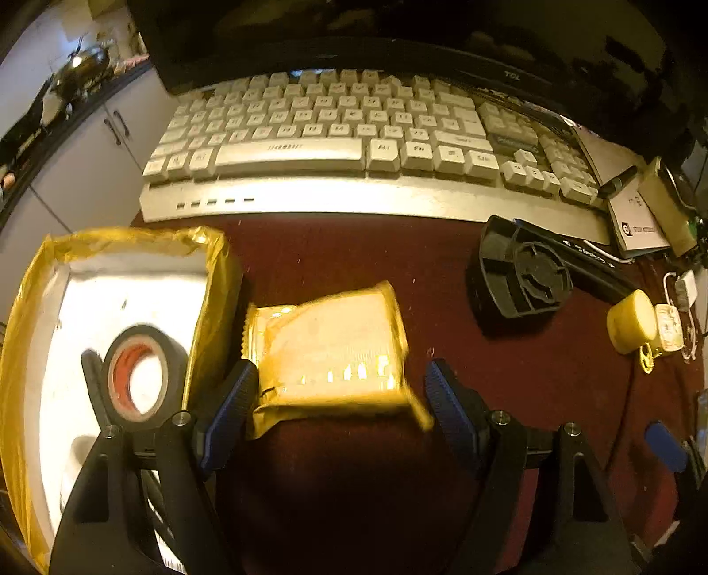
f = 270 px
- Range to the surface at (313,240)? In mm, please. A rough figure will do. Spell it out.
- One hundred fifty-seven millimetres.
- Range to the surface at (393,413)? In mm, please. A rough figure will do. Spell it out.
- One hundred thirteen millimetres.
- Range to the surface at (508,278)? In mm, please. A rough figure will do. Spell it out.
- One hundred nineteen millimetres.
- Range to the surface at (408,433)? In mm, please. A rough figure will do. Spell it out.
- One hundred nine millimetres.
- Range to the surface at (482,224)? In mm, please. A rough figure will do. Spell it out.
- One hundred sixty millimetres.
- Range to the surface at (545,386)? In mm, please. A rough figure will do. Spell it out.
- One hundred twelve millimetres.
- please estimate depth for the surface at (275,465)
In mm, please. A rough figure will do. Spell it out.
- One hundred three millimetres.
